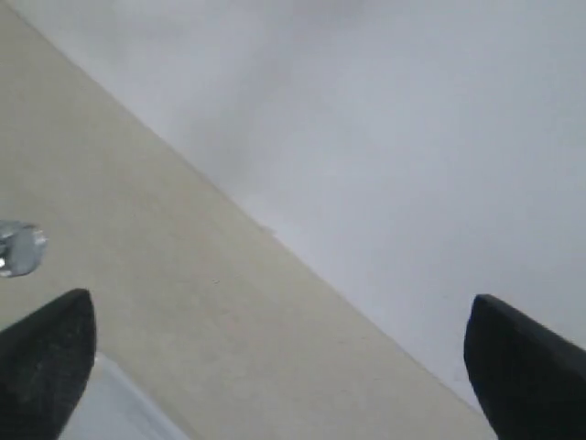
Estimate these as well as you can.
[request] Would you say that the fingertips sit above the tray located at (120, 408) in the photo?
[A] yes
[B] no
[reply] [A]
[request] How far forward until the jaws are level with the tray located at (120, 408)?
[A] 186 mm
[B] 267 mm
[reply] [A]
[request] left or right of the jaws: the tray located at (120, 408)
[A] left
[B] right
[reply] [A]
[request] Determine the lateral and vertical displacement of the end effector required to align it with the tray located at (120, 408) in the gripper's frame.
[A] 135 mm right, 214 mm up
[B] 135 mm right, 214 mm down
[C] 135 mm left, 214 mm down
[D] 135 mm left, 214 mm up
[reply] [C]
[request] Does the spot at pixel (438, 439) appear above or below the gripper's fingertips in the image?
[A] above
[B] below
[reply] [B]
